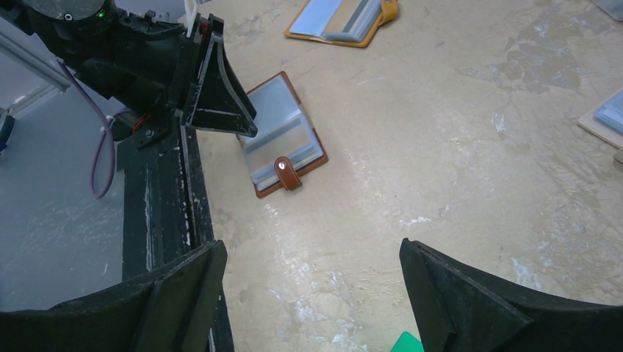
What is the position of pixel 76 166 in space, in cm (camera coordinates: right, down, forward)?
(-46.0, -2.5, 60.2)

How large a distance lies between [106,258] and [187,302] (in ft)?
1.48

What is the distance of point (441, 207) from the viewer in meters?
0.32

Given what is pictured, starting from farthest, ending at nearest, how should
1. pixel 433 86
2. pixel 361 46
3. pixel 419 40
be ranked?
pixel 361 46
pixel 419 40
pixel 433 86

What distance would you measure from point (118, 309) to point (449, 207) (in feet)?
0.99

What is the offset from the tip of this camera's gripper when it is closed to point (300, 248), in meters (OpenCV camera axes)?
(-0.016, 0.042, 0.212)

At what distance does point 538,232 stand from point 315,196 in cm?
22.3

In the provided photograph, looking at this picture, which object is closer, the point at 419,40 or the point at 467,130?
the point at 467,130

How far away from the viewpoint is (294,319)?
0.33 metres

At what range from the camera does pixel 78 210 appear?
53.9cm

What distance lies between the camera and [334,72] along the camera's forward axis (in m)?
0.46

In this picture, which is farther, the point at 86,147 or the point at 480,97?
the point at 86,147

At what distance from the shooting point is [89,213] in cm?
52.2

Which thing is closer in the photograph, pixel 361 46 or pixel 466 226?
pixel 466 226

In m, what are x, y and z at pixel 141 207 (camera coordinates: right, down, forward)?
(-0.266, 0.042, 0.481)

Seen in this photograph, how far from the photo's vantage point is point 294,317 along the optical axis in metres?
0.33

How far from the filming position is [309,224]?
36.7 cm

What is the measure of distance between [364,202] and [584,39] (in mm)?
292

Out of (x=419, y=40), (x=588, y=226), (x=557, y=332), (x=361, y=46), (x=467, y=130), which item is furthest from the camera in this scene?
(x=361, y=46)

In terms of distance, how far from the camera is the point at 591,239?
0.855ft

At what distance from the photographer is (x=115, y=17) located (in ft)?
0.90

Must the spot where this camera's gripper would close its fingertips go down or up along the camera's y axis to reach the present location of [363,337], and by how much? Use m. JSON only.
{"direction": "down", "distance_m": 0.111}

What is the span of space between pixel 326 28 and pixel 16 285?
0.65 meters

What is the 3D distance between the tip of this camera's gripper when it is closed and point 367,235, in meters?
0.20

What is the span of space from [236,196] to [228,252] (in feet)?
0.25

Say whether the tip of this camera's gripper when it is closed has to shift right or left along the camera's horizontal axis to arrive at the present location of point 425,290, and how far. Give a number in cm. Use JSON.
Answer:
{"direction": "right", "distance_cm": 4.2}

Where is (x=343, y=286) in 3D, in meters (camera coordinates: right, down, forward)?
(0.027, 0.108, 0.322)
